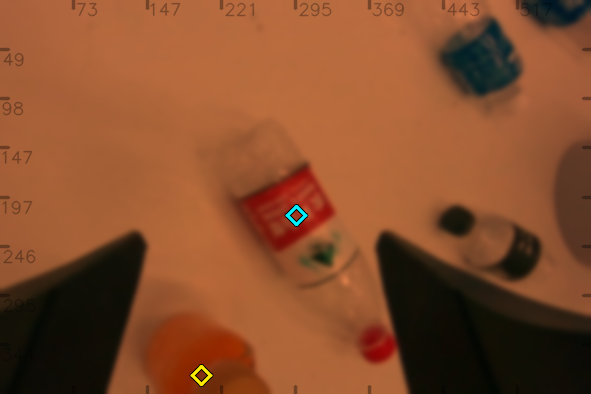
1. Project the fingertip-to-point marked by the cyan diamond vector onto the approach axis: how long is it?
10 cm
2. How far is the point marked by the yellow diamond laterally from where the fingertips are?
3 cm left
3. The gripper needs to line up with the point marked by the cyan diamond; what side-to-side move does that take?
2 cm right
